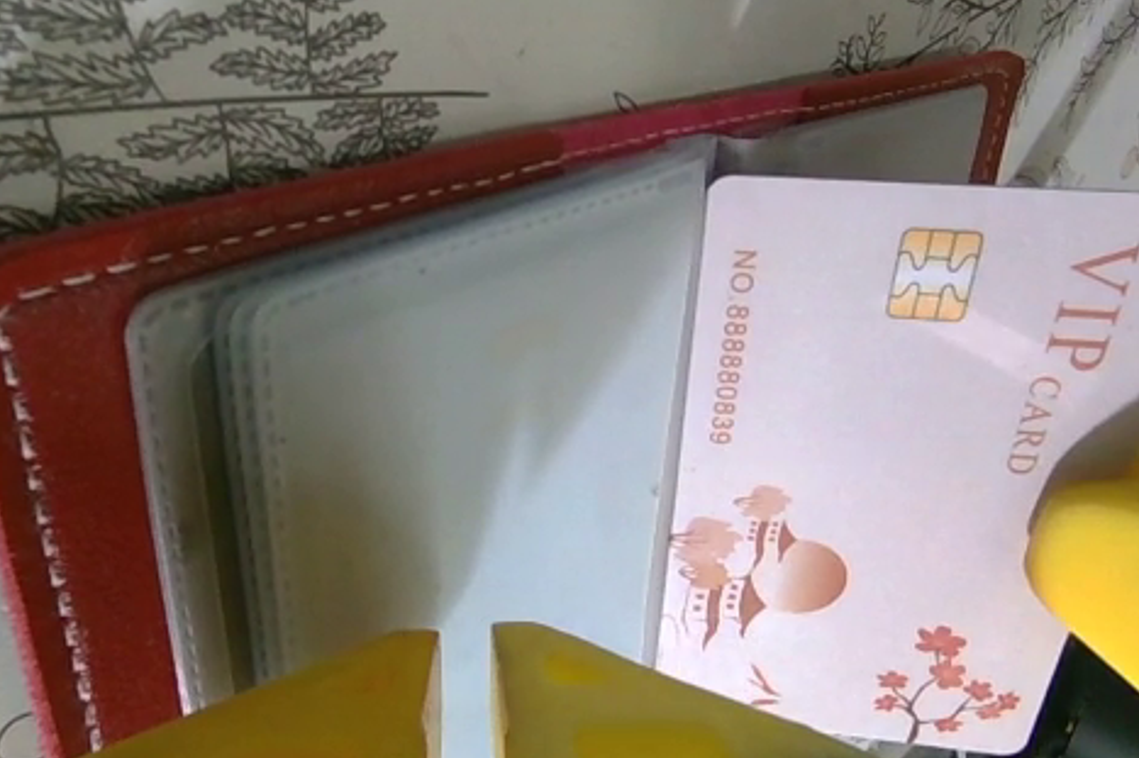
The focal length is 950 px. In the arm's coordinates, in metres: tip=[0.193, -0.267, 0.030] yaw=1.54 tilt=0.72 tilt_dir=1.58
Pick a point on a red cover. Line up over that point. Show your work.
Red cover: pixel (52, 447)
Where the gripper would land: (421, 634)
Offset right in the picture ≈ -0.031 m
Offset up in the picture ≈ 0.034 m
Picture right, in the arm's axes = (cos(yaw), sin(yaw)) = (cos(1.54), sin(1.54)) = (0.031, 1.000)
Picture up, in the arm's axes = (-sin(yaw), cos(yaw)) = (-1.000, 0.031)
Move = offset right · picture right + offset up · picture up = -0.031 · (0.031, 1.000) + 0.034 · (-1.000, 0.031) = (-0.035, -0.030) m
Target = tip + move = (0.193, -0.267) + (-0.035, -0.030) = (0.158, -0.297) m
Length of the move = √((-0.035)² + (-0.030)²) = 0.046 m
Already lined up (within 0.02 m)? 0.046 ≥ 0.02, so no
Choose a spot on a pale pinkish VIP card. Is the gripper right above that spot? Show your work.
Pale pinkish VIP card: pixel (881, 447)
Where the gripper would land: (421, 634)
Offset right in the picture ≈ 0.057 m
Offset up in the picture ≈ 0.008 m
Picture right, in the arm's axes = (cos(yaw), sin(yaw)) = (cos(1.54), sin(1.54)) = (0.031, 1.000)
Picture up, in the arm's axes = (-sin(yaw), cos(yaw)) = (-1.000, 0.031)
Move = offset right · picture right + offset up · picture up = 0.057 · (0.031, 1.000) + 0.008 · (-1.000, 0.031) = (-0.006, 0.057) m
Target = tip + move = (0.193, -0.267) + (-0.006, 0.057) = (0.187, -0.210) m
Length of the move = √((-0.006)² + 0.057²) = 0.057 m
Lined up (within 0.02 m)? 0.057 ≥ 0.02, so no
